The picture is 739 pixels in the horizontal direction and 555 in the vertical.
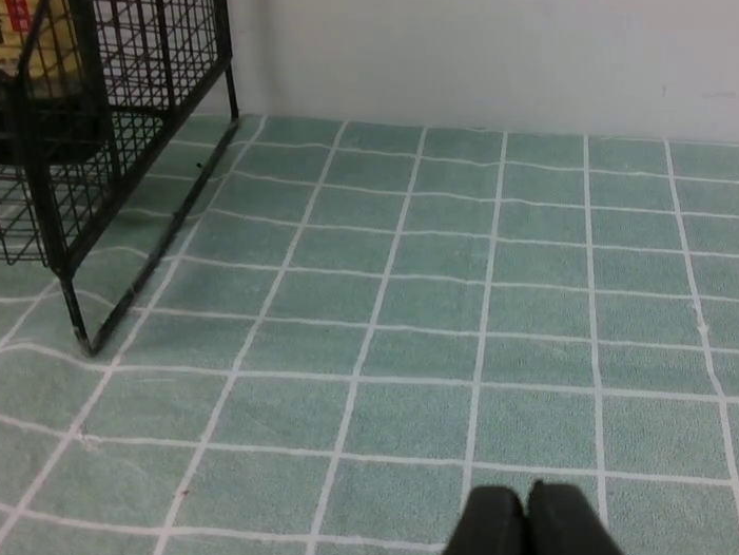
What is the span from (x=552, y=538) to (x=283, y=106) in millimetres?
521

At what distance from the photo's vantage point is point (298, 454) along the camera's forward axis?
349mm

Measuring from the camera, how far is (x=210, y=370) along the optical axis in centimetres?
39.1

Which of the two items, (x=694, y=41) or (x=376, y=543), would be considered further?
(x=694, y=41)

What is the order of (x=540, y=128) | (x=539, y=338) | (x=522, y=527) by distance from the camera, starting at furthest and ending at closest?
(x=540, y=128) > (x=539, y=338) > (x=522, y=527)

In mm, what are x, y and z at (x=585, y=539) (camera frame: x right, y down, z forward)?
(22, 27, 95)

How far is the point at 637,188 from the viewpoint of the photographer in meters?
0.511

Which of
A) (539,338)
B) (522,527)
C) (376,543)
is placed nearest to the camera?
(522,527)

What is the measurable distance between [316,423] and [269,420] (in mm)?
18

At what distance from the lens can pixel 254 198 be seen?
51.3cm

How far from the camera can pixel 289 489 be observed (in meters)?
0.335

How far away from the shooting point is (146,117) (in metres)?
0.511

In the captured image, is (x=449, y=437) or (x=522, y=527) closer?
(x=522, y=527)

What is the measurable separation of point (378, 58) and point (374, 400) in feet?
0.858

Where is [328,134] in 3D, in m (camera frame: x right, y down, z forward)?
(-0.024, -0.085, 0.578)

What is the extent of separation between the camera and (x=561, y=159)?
1.784ft

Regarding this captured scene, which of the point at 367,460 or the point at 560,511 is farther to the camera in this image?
the point at 367,460

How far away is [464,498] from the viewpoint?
326 mm

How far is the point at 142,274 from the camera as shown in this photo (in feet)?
1.475

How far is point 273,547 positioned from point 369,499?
0.117 feet

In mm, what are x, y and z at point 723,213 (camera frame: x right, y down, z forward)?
(185, -34, 486)

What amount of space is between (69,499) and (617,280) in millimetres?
249

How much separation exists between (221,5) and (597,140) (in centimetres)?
22.5
